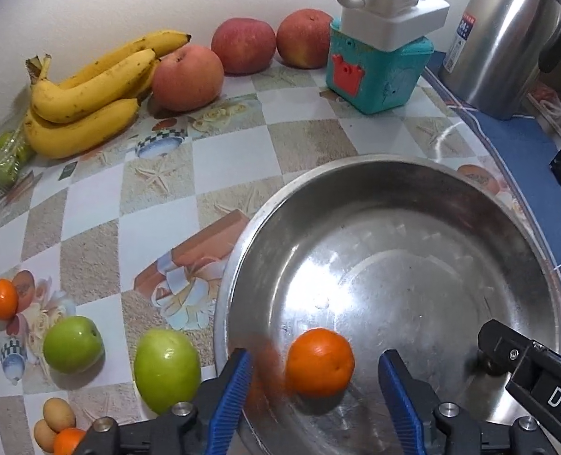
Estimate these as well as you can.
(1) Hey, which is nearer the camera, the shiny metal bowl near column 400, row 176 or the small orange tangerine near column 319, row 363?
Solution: The small orange tangerine.
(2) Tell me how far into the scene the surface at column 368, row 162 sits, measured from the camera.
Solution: About 18.3 centimeters.
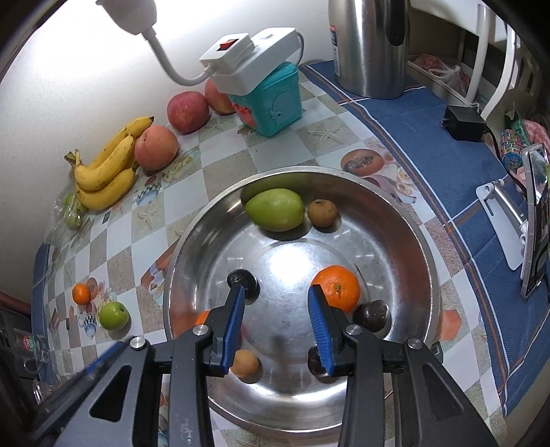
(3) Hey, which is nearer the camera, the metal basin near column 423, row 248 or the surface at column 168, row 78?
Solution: The metal basin near column 423, row 248.
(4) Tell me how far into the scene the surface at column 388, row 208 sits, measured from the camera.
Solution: About 16.0 centimeters.
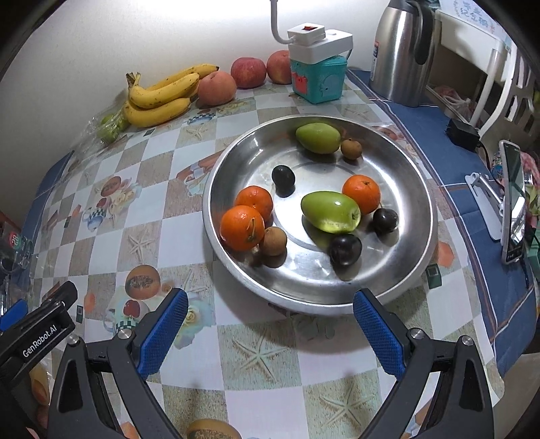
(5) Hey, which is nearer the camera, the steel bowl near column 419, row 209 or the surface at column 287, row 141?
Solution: The steel bowl near column 419, row 209.
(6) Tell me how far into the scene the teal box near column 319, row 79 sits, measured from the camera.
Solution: About 25.6 centimeters.
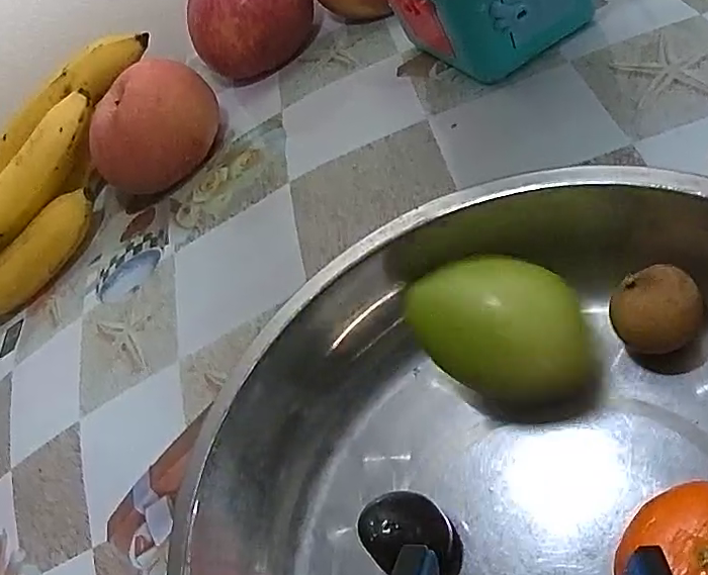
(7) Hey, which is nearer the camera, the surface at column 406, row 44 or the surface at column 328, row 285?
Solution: The surface at column 328, row 285.
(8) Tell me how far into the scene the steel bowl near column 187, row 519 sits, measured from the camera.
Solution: About 18.1 centimeters.
